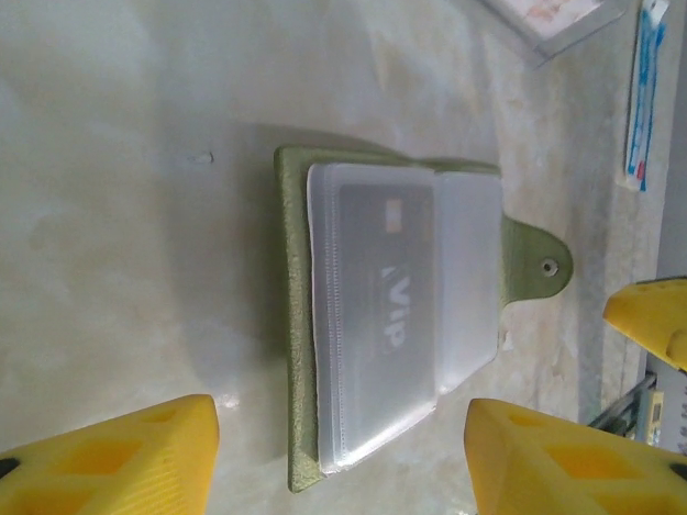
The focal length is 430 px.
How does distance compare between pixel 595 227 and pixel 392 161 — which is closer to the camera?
pixel 392 161

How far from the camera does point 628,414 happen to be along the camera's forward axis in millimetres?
521

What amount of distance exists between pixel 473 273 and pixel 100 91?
0.166 m

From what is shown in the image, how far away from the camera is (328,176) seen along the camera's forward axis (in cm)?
12.5

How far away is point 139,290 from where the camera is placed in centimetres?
10.7

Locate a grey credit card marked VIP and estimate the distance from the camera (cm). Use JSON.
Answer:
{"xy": [378, 313], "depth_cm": 14.5}

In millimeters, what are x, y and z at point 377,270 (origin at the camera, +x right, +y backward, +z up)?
(11, -143, -4)

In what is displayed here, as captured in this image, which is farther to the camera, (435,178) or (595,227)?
(595,227)

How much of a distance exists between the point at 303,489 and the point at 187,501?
2.54 inches

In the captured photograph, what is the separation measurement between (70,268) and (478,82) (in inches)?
7.74

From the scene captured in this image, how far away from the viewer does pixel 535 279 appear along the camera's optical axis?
0.237 m

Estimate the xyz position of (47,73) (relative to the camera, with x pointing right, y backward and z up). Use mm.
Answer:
(-63, -90, 39)

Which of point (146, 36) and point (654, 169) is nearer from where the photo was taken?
point (146, 36)

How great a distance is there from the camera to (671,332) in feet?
0.876

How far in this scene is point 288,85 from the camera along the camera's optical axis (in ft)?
0.440

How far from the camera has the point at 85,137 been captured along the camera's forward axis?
0.096 m

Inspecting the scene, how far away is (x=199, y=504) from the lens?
0.084m
